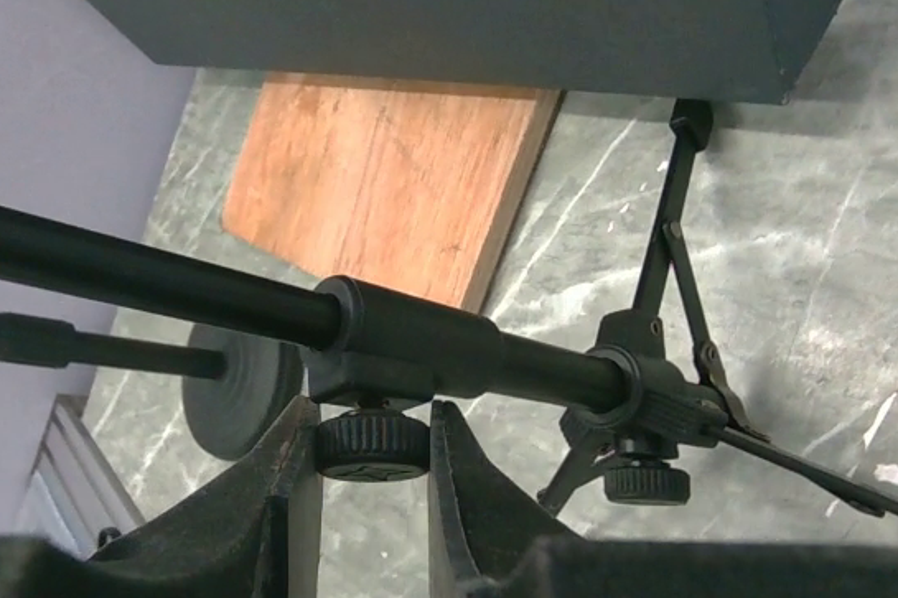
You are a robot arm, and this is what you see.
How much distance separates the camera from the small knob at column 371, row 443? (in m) 0.123
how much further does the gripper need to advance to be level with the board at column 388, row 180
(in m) 0.201
